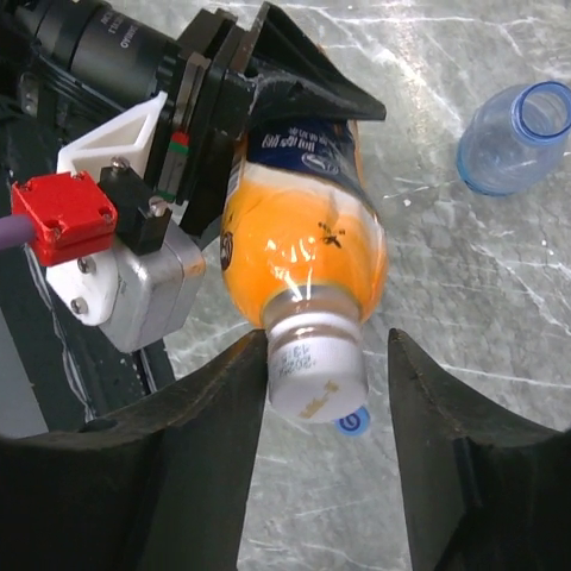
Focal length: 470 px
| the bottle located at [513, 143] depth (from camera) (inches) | 10.0 |
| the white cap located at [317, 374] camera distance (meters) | 0.131 |
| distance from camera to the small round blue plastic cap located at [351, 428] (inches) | 17.5 |
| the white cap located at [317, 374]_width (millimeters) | 28 |
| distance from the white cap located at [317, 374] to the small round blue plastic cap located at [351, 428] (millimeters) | 334 |
